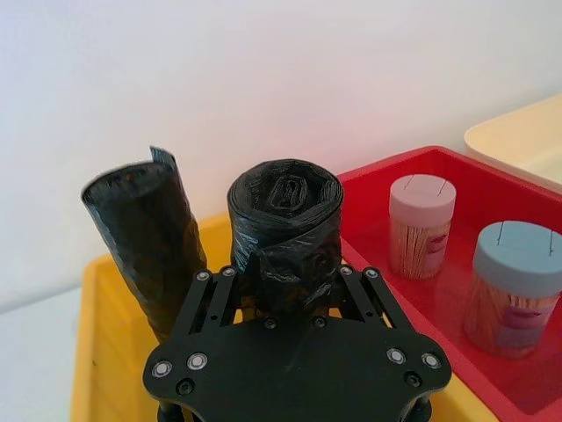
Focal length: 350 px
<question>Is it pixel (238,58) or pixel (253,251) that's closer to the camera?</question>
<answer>pixel (253,251)</answer>
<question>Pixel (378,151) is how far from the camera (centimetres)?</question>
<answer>43.4</answer>
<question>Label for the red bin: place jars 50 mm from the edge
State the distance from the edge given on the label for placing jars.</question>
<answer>50 mm</answer>
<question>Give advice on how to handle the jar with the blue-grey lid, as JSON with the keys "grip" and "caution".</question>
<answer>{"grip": "hold it around the sides of the jar", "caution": "keep it upright so the thin sticks inside don't spill"}</answer>
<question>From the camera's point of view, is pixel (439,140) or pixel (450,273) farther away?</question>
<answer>pixel (439,140)</answer>
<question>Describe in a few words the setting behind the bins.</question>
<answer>a plain white wall</answer>
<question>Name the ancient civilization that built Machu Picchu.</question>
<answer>The Inca civilization built Machu Picchu.</answer>
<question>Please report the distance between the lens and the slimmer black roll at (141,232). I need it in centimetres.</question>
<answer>16.9</answer>
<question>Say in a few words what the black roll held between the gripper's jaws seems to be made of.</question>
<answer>thin black plastic film</answer>
